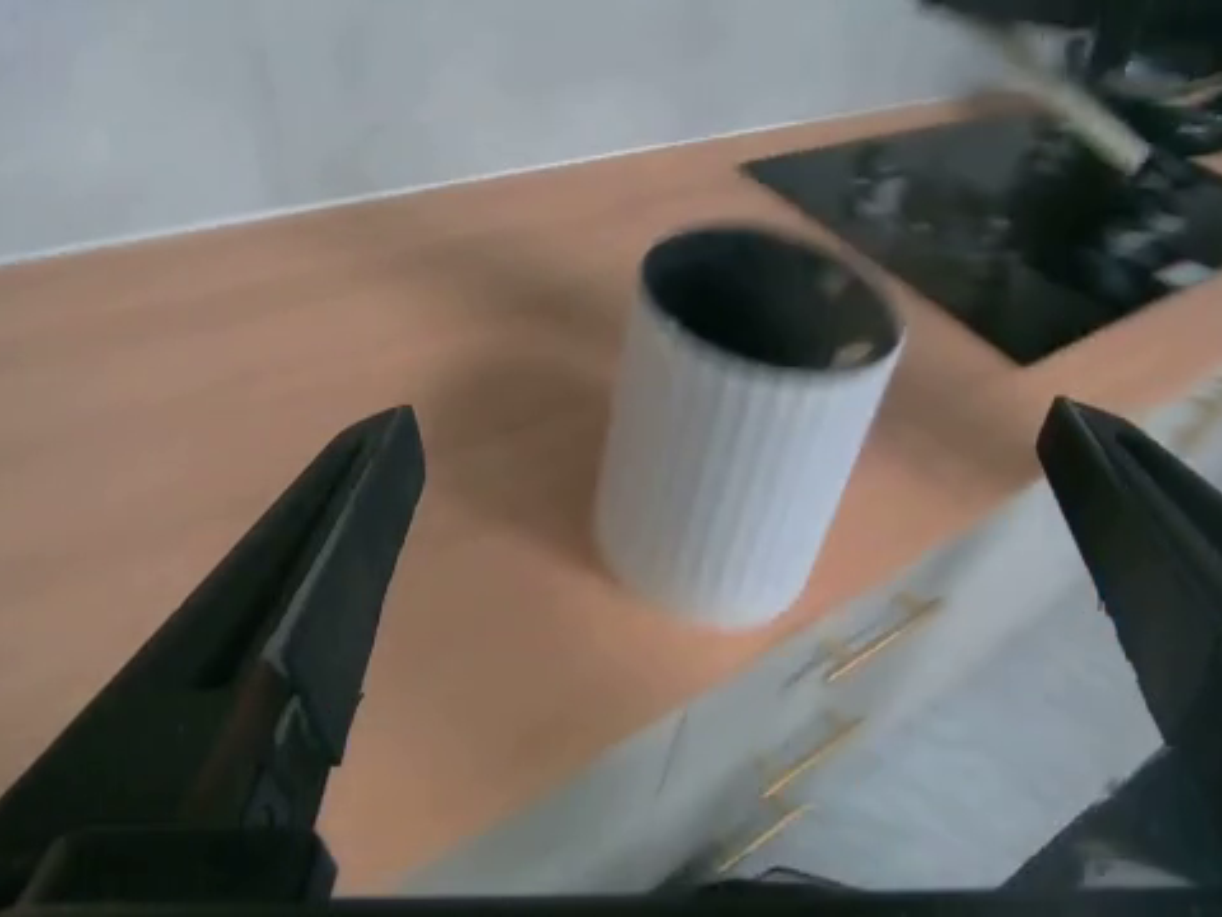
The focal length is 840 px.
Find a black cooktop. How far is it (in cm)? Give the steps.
Position in the image: (922, 194)
Edge pixels: (764, 158), (1183, 287)
Span in pixels = √((1183 - 764)² + (287 - 158)²) = 438 px
Real span ≈ 46.5 cm
Distance = focal length × real span / span in pixels = 840 × 46.5 / 438 = 89.2 cm
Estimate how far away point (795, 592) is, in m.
0.49
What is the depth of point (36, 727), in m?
0.38
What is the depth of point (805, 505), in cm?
42.6
